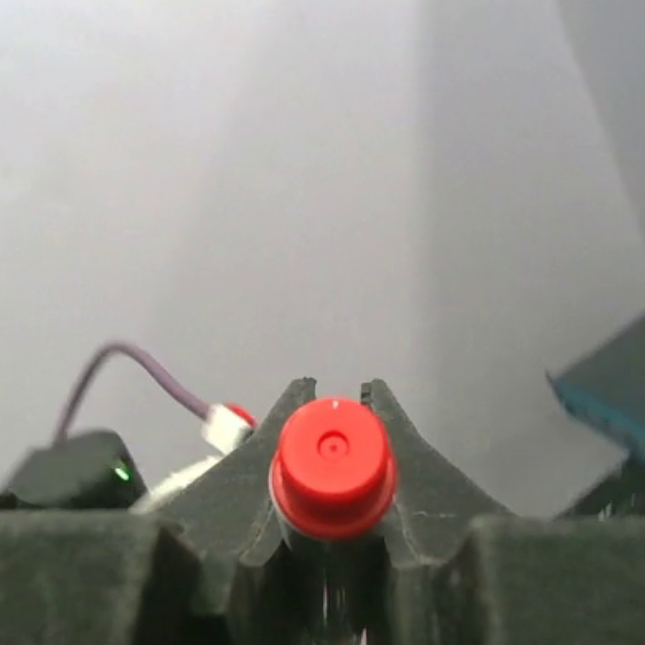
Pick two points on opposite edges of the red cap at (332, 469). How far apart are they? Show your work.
True span: about 1.7 cm
Opposite edges: (332, 400), (332, 538)
Span in the image = 538 - 400 = 138 px
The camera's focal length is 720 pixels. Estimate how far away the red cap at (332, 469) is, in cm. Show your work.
Distance = focal length * true span / span in the image = 720 * 1.7 / 138 = 8.9 cm
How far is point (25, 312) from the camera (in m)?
0.72
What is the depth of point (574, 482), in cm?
99.5
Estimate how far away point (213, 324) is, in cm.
78.7
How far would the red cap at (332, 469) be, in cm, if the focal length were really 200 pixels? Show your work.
Distance = focal length * true span / span in the image = 200 * 1.7 / 138 = 2.5 cm
